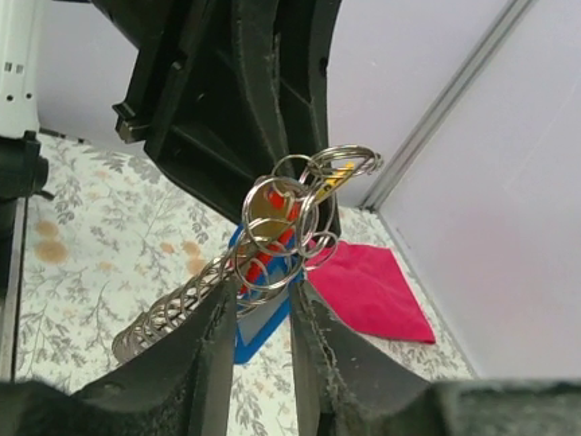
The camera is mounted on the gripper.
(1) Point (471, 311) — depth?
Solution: Roughly 95.1 cm.
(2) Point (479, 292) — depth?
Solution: Roughly 94.5 cm.
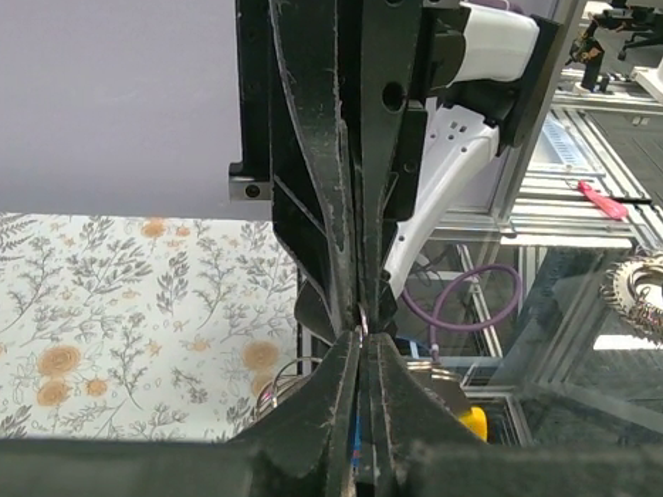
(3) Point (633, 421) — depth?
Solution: Roughly 56.4 cm.
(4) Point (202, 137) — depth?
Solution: Roughly 75.5 cm.
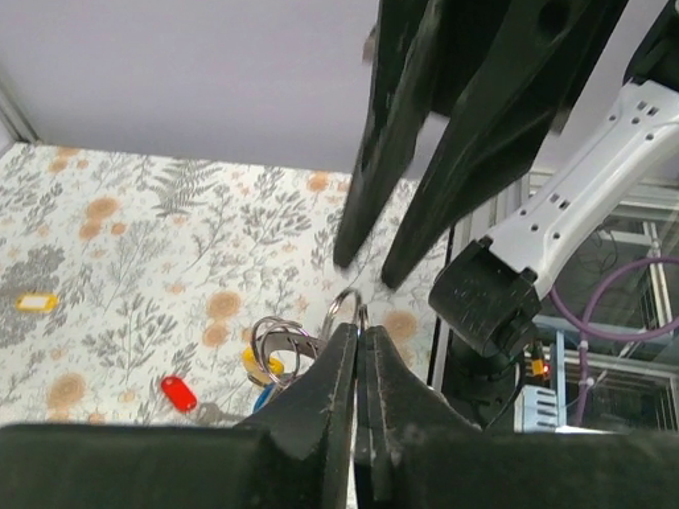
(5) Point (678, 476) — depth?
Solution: Roughly 3.0 cm.
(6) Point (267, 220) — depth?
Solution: Roughly 68.3 cm.
